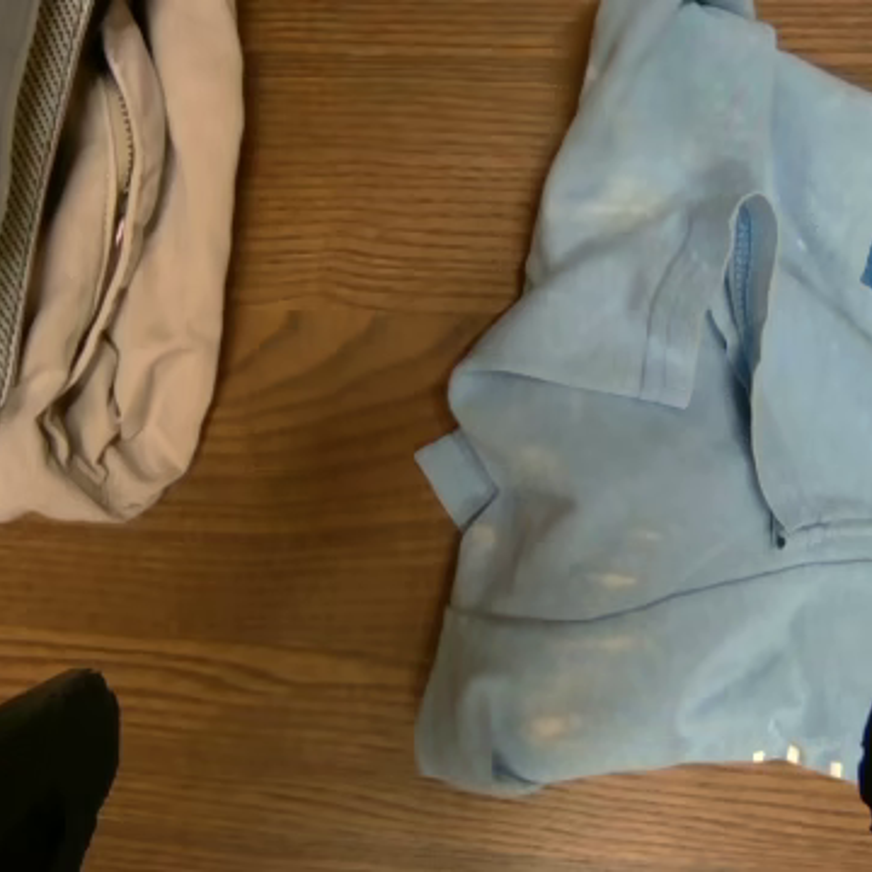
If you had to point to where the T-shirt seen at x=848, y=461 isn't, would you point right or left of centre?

left

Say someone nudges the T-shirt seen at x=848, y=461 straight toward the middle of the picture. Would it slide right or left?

left

